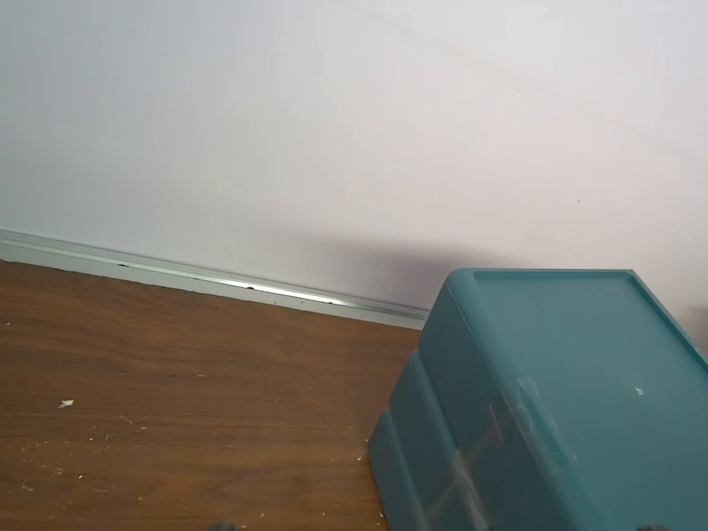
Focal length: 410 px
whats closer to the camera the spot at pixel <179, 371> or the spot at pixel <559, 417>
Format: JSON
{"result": "spot at pixel <559, 417>"}
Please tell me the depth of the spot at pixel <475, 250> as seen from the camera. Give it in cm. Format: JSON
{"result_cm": 49.0}
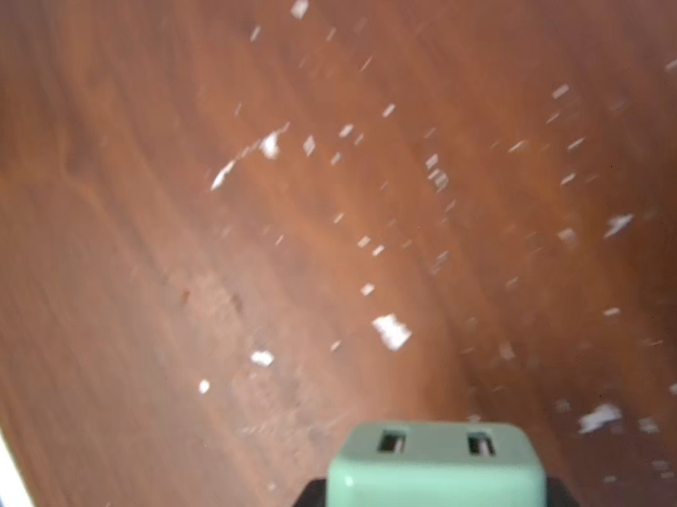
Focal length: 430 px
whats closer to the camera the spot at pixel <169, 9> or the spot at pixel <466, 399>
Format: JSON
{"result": "spot at pixel <466, 399>"}
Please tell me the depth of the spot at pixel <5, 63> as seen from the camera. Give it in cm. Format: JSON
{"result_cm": 19.8}
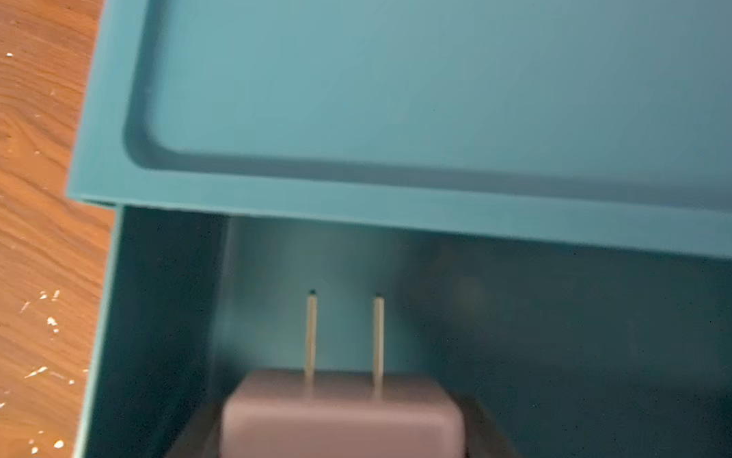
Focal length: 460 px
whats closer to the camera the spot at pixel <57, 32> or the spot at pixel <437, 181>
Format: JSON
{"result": "spot at pixel <437, 181>"}
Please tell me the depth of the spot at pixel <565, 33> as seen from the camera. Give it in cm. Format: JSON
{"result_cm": 8.8}
